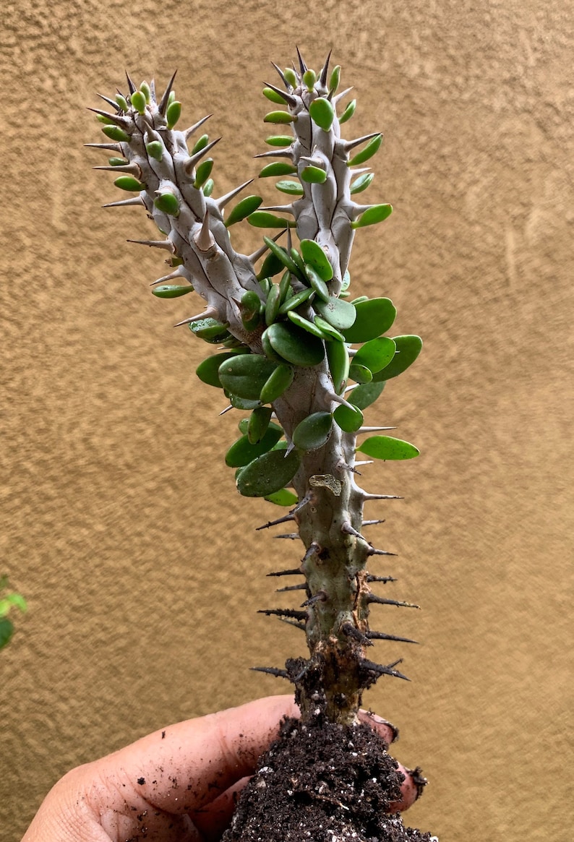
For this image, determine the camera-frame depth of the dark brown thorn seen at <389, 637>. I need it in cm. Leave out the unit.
30.9

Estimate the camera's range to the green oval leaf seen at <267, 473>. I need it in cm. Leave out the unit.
28.6

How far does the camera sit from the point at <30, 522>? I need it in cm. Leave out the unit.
42.7

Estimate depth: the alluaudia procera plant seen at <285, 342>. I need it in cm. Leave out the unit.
25.8

